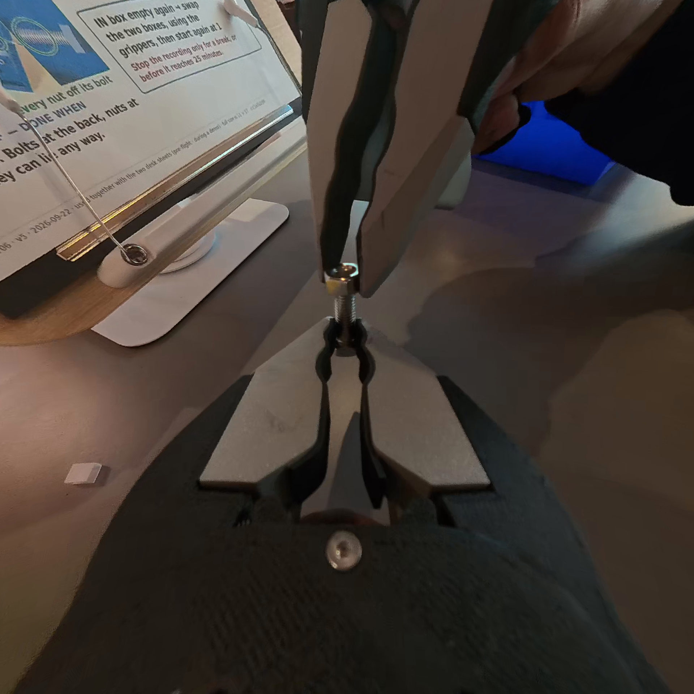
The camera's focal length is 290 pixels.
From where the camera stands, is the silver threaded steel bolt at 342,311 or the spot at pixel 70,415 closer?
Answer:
silver threaded steel bolt at 342,311
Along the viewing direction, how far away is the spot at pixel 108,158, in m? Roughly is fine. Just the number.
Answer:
0.16
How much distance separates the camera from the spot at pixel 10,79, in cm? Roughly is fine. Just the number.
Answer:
14
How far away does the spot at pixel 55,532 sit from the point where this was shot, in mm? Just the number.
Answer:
164
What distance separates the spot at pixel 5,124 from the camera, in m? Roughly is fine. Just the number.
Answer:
0.14
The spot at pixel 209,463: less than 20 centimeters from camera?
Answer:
yes
